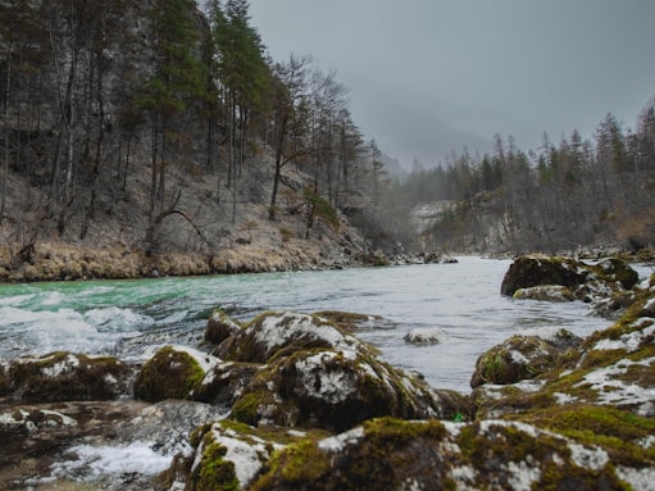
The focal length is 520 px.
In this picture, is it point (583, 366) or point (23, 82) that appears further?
point (23, 82)

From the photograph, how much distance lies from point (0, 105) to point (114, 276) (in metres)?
18.4

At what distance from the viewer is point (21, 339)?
28.5 feet

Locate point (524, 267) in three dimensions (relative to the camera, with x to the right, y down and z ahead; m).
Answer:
(5.78, 0.54, 18.06)

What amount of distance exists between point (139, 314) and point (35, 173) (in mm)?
21929

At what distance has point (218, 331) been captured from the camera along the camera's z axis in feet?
30.0

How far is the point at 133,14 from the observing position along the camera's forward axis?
116 ft

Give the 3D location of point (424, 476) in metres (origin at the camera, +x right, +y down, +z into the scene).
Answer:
(0.36, 0.95, 2.42)

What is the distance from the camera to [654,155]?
7905 centimetres

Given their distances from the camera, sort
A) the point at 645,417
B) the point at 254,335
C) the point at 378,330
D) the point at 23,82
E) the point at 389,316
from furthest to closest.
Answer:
the point at 23,82 → the point at 389,316 → the point at 378,330 → the point at 254,335 → the point at 645,417

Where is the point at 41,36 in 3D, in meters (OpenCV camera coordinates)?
(-18.46, -13.55, 29.04)

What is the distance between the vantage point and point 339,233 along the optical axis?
4886 centimetres

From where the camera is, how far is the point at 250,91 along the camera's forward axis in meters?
43.2

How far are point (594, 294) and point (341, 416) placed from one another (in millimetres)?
13169

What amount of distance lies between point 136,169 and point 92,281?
17.5m

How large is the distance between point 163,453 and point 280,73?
44.6m

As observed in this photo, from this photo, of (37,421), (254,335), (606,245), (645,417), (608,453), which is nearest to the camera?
(608,453)

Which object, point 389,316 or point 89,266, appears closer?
point 389,316

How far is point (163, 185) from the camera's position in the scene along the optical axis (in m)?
32.0

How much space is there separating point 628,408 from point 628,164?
93.2 metres

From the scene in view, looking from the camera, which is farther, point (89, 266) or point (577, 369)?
point (89, 266)

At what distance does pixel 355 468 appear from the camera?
2.44 metres

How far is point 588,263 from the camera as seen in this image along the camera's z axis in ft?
63.9
